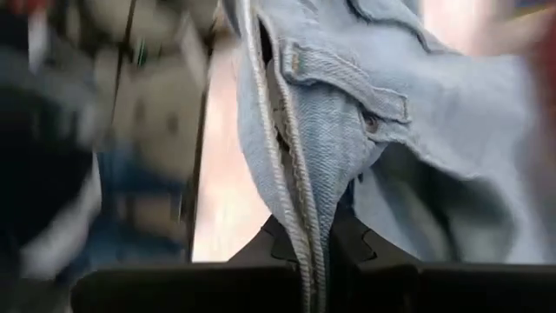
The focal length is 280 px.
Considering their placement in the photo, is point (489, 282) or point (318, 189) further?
point (318, 189)

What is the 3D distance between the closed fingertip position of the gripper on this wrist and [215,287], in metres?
0.077

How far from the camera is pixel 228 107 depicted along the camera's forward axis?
0.651m

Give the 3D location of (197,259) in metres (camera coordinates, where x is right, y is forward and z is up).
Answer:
(-0.165, 0.561, -0.203)

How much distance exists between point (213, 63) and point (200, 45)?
0.050 metres

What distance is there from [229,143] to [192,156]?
10.1cm

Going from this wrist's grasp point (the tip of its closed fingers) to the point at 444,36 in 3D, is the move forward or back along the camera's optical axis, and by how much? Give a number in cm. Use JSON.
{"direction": "forward", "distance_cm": 39.5}

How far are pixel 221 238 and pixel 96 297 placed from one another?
21.66 inches

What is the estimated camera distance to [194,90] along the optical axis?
713 mm

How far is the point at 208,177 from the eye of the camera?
0.617m

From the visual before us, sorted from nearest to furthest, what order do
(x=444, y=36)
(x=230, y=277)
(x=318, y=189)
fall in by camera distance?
(x=230, y=277) → (x=318, y=189) → (x=444, y=36)

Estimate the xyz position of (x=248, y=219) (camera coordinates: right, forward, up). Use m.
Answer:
(-0.063, 0.550, -0.120)

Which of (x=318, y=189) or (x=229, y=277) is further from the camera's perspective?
(x=318, y=189)

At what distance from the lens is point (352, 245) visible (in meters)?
0.071

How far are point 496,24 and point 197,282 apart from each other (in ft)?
2.066

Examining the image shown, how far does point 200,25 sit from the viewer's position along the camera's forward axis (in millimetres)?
684

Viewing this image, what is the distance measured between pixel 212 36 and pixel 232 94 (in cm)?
18.5

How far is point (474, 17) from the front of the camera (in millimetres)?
495

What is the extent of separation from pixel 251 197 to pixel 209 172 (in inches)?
4.81

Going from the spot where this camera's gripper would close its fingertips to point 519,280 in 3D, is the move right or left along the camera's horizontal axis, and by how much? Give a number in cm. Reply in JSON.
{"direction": "right", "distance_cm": 1.9}

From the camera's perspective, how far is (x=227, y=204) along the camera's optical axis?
0.578 m

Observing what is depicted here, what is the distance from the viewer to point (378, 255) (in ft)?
0.204

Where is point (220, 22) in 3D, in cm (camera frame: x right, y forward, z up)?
(-15.8, 73.8, 35.8)

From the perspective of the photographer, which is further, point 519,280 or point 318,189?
point 318,189

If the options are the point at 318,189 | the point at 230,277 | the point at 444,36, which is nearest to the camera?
the point at 230,277

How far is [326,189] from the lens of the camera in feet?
0.288

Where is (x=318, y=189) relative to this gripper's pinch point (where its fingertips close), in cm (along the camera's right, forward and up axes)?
(0.1, -2.1, 0.8)
